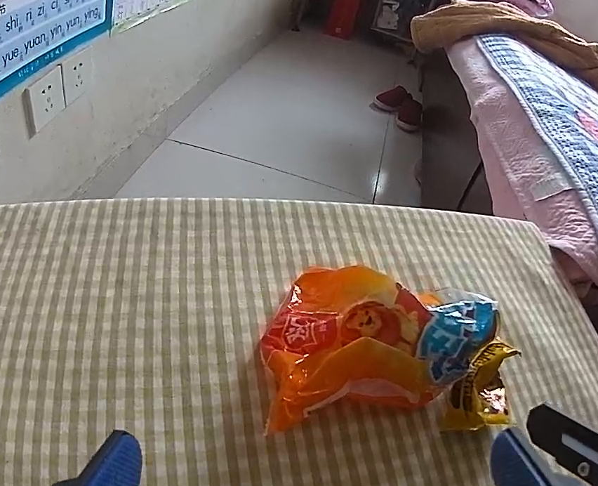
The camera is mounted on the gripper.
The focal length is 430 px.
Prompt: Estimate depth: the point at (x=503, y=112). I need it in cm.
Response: 68.9 centimeters

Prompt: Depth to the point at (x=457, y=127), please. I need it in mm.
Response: 994 millimeters

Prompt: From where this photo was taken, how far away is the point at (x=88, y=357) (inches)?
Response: 8.4 inches

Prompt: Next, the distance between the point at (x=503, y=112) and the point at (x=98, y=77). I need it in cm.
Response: 75.3 centimeters

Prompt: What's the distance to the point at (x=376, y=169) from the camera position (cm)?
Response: 125.5 centimeters

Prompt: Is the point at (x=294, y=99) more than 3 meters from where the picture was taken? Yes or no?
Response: No

